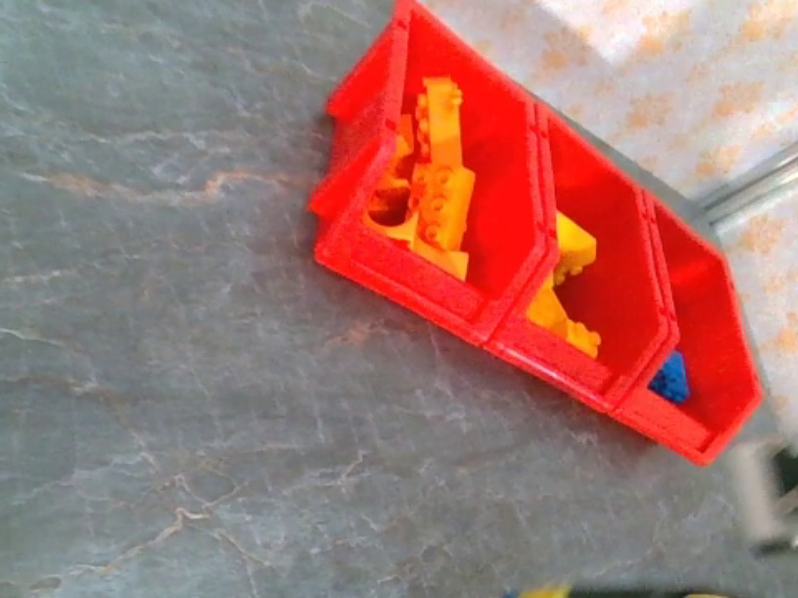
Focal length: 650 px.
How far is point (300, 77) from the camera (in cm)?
43.3
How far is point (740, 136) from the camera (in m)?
0.75
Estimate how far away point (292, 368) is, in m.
0.34
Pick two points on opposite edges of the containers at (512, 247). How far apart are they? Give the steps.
Actual span: about 38.3 cm
Opposite edges: (329, 100), (739, 429)
Span in the image = sqrt((739 - 329)^2 + (429 - 100)^2) = 526 px
